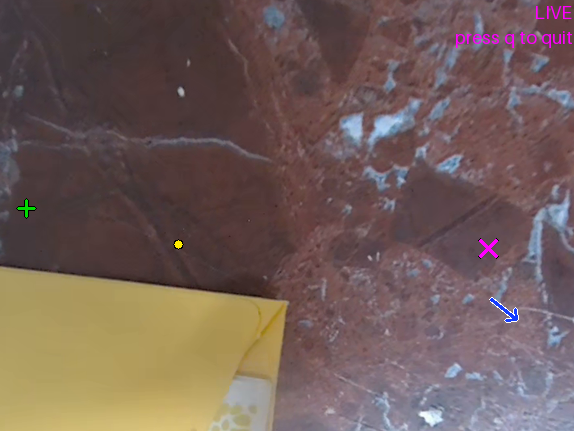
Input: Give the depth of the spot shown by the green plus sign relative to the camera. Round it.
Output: 14 cm
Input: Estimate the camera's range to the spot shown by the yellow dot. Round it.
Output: 14 cm
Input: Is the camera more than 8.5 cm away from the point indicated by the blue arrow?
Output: yes
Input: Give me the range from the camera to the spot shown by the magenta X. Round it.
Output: 14 cm
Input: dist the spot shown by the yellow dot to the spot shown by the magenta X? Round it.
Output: 8 cm
